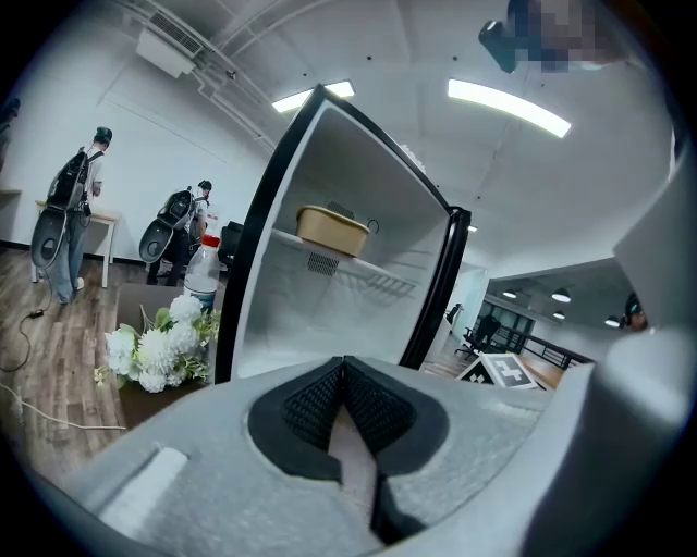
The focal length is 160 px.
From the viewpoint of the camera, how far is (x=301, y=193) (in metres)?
0.38

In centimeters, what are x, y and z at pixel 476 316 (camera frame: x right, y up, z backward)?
(376.5, -116.8, -388.8)

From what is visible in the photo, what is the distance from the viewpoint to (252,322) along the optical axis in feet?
1.09

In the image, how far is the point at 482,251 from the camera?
12.964ft

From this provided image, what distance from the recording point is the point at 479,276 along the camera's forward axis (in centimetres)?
405.6

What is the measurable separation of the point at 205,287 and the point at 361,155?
1.222 ft

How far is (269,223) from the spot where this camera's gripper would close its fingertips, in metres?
0.16

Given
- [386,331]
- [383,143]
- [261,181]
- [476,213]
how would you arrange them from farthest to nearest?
[476,213] → [386,331] → [383,143] → [261,181]

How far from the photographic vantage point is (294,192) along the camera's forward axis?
36.8 cm

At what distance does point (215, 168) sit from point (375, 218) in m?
3.42

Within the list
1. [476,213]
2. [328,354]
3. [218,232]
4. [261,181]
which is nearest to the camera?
[261,181]

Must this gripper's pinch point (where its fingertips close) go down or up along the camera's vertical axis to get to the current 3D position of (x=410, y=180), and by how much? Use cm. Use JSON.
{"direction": "up", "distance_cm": 24.5}

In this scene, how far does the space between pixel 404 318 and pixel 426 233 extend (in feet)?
0.77

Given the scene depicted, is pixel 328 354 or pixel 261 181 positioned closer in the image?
pixel 261 181

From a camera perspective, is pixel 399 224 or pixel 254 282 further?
pixel 399 224

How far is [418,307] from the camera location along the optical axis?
0.39m

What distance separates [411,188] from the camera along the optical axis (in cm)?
31.5

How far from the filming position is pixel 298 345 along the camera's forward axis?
335 millimetres

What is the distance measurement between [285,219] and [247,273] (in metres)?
0.24

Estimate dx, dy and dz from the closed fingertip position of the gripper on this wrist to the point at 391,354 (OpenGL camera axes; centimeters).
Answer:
(11.7, -15.8, -29.5)

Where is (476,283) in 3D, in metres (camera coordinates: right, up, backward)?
(3.905, -0.241, -4.105)

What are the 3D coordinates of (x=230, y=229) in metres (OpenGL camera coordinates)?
(-2.223, 0.905, -2.768)

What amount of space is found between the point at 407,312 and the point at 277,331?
1.066ft

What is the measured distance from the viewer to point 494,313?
393.5cm

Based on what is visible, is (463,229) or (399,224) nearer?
(463,229)

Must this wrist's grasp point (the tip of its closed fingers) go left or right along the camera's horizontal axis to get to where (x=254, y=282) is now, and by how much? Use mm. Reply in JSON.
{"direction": "left", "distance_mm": 115}

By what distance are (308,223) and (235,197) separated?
11.790 ft
